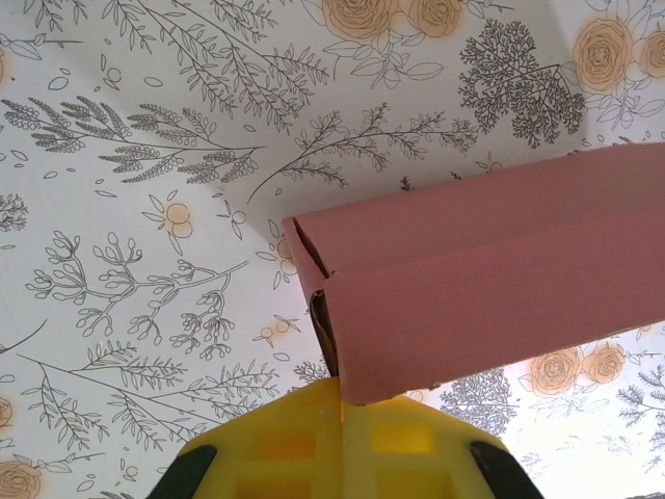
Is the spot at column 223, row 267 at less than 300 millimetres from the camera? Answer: yes
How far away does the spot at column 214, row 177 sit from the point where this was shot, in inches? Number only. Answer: 7.8
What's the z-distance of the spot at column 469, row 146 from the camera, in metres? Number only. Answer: 0.225
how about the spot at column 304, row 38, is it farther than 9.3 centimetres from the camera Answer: yes
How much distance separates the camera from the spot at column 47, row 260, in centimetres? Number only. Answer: 19.0
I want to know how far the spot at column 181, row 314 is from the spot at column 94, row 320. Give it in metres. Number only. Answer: 0.041
